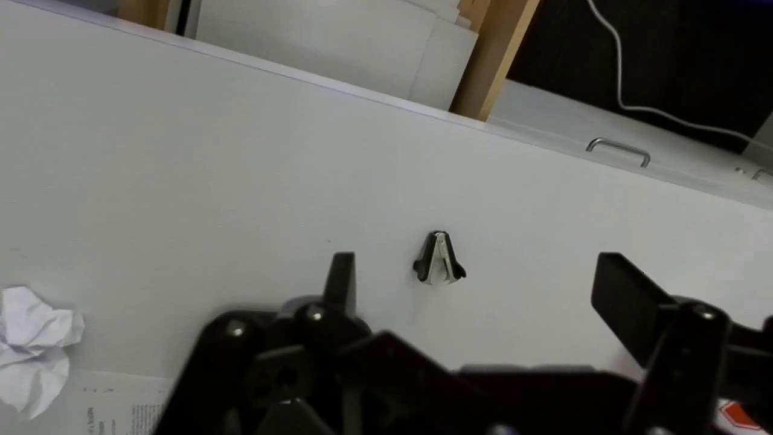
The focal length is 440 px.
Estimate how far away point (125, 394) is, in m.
0.483
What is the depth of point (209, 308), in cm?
44.7
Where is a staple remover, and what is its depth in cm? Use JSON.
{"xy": [440, 258], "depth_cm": 45.6}
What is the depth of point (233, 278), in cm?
43.3
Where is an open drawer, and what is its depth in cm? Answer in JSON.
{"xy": [499, 66], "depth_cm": 42.5}
